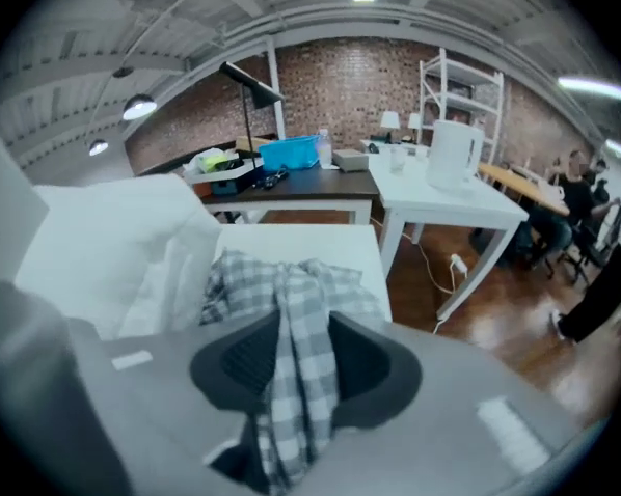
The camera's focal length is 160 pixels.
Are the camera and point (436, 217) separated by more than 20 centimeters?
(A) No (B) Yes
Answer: B
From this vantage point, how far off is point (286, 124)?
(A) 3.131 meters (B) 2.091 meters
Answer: B
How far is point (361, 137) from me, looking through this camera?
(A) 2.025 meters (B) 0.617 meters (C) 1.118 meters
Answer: A
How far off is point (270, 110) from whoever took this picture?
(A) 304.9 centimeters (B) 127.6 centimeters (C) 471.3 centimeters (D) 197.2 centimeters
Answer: D
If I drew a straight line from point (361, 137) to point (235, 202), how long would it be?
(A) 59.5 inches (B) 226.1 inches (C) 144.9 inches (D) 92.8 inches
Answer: D
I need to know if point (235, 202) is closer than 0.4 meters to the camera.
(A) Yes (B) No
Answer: B
